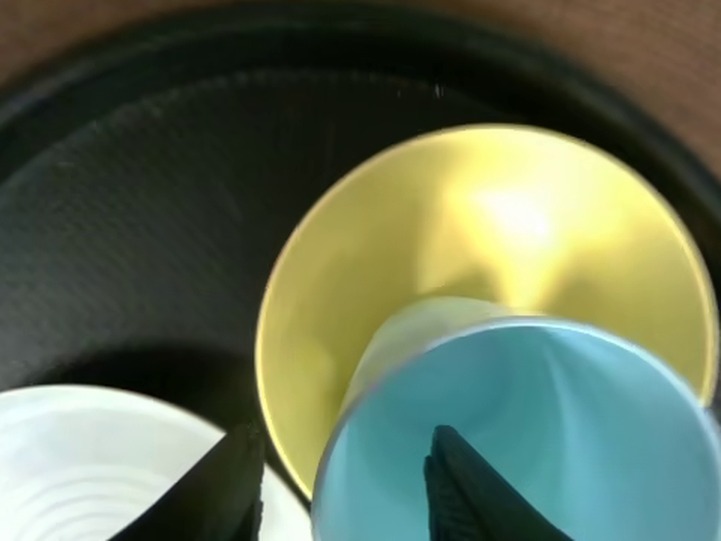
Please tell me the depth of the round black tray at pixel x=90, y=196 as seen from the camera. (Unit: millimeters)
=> About 168 mm
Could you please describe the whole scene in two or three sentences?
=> A light blue cup sits in or over a shiny yellow dish, with part of a white dish at the lower left. They are on a round black tray with a raised rim, and a brown surface shows beyond it. Two dark gripper fingers reach in from the bottom, one of them in front of the cup's opening.
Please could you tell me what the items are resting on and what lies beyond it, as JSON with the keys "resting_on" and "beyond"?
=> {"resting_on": "round black tray with a raised rim", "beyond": "brown surface"}
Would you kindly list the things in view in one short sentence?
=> There is a light blue cup, a yellow dish, a white dish, a round black tray, a brown surface and two dark gripper fingers.
